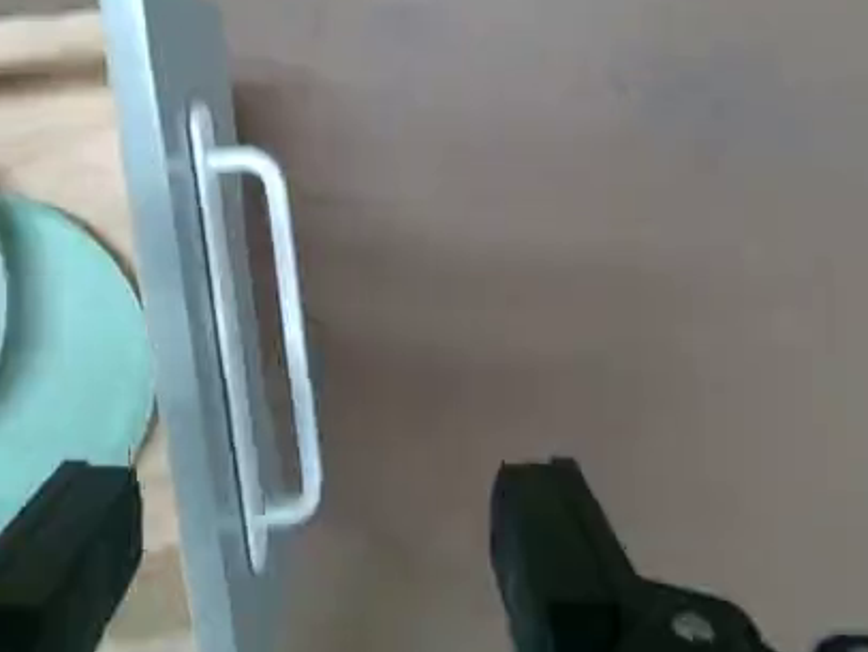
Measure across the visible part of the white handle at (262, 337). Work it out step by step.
Physical size ≈ 16.7 cm
Edges: (236, 145), (288, 527)
Apparent size = √((288 − 236)² + (527 − 145)²) = 386 px
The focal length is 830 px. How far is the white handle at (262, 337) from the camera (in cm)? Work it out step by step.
Distance from the camera = focal length × physical size ÷ apparent size = 830 × 16.7 ÷ 386 = 35.9 cm
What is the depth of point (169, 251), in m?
0.307
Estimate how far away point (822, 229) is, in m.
0.595
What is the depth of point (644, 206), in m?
0.597
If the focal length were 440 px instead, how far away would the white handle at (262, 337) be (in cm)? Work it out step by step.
Distance from the camera = focal length × physical size ÷ apparent size = 440 × 16.7 ÷ 386 = 19.0 cm
